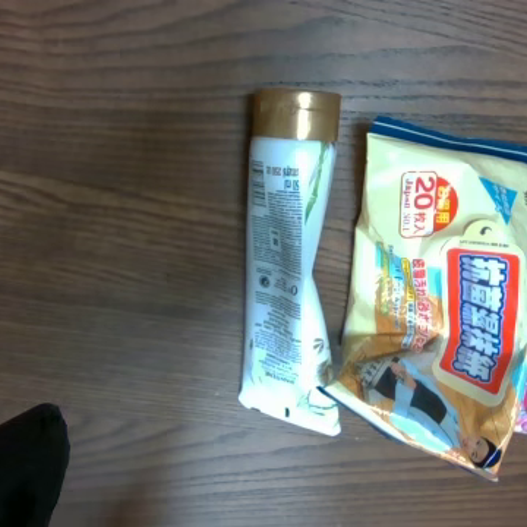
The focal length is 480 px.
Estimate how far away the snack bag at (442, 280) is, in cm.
28.5
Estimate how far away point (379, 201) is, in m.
0.28
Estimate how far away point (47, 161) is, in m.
0.28
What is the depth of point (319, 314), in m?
0.28
